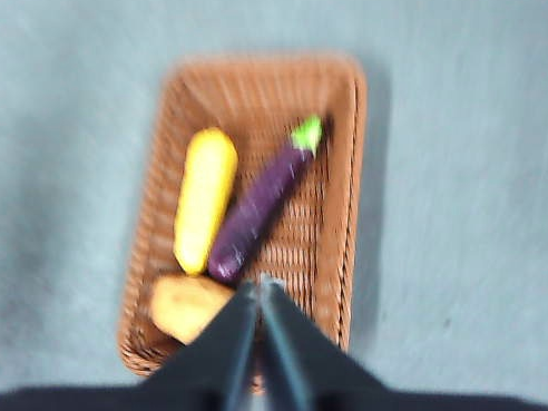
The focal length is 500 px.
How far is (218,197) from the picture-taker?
0.458 metres

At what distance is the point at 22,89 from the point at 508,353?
0.587 metres

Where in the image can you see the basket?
(354, 175)

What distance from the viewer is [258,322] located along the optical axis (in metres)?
0.108

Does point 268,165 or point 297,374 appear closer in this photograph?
point 297,374

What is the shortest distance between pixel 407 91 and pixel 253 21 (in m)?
0.190

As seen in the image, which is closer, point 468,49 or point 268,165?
point 268,165

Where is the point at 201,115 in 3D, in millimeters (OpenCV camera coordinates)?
(-75, -93, 511)

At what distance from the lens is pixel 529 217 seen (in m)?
0.449

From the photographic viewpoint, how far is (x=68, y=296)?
1.687ft

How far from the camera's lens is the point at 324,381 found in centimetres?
8.2

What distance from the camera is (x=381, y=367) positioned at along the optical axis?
0.440 metres

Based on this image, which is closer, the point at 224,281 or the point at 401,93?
the point at 224,281

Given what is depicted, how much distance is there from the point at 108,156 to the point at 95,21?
0.182 meters

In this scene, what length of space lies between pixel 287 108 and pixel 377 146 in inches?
3.80

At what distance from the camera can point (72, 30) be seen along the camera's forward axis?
60.8cm

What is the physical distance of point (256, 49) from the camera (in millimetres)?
550

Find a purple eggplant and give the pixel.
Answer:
(262, 203)

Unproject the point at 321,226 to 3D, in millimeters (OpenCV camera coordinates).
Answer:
(44, 20, 471)

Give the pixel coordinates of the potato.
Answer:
[184, 307]
